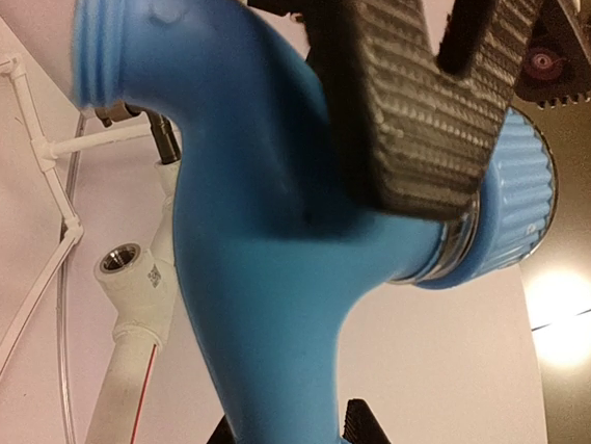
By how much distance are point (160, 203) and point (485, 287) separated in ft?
2.21

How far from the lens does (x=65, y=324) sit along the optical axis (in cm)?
60.8

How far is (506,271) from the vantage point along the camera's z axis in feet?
2.05

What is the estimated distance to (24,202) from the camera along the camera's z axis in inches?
20.86

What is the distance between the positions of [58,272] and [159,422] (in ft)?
1.18

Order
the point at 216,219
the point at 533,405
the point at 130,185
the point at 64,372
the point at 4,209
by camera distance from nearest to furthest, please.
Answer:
the point at 216,219 → the point at 4,209 → the point at 533,405 → the point at 64,372 → the point at 130,185

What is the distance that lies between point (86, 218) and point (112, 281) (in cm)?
63.8

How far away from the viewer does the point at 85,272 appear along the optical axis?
0.66 meters

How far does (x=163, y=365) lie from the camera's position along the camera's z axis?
0.59 metres

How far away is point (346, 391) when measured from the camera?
566 millimetres

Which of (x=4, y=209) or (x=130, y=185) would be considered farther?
(x=130, y=185)

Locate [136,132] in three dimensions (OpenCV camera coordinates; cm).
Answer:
(-28.0, -15.9, 57.8)

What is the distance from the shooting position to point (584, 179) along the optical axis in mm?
721

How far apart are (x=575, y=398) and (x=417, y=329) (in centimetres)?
43.8

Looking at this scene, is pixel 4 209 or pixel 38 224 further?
pixel 38 224

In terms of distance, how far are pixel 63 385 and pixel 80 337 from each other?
106 mm

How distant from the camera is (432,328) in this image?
59.7 centimetres

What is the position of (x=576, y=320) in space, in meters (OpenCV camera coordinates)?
(0.626, 0.214, 0.603)

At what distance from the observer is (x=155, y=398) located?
567 mm

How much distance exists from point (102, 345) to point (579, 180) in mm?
1173

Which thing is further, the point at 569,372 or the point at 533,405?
the point at 569,372

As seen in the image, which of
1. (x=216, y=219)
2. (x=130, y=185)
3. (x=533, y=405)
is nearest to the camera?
(x=216, y=219)

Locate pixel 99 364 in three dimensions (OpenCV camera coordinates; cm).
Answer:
(-38.5, 27.5, 59.0)
